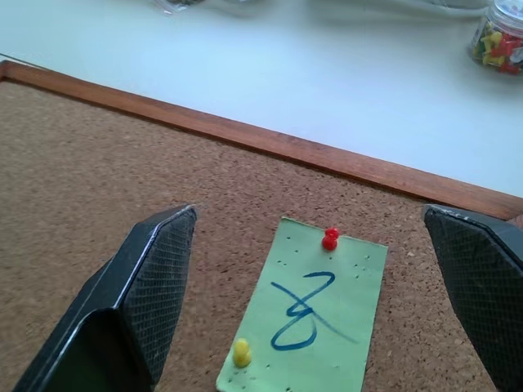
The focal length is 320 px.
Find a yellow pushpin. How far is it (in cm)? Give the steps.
Pixel: (242, 352)
Edges: (242, 339), (242, 367)
Size in pixels = 367 - 339 = 28 px
Physical size ≈ 1.0 cm
Distance from the camera = focal length * physical size / size in pixels = 320 * 1.0 / 28 = 11.4 cm
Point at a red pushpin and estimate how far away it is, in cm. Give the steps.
Pixel: (329, 238)
Edges: (328, 251), (332, 227)
Size in pixels = sqrt((332 - 328)^2 + (251 - 227)^2) = 24 px
Physical size ≈ 1.2 cm
Distance from the camera = focal length * physical size / size in pixels = 320 * 1.2 / 24 = 16.0 cm
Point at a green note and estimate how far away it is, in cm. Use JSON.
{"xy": [314, 318], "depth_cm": 13.6}
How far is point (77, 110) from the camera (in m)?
0.224
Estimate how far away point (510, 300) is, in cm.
6.4
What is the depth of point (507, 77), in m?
0.232
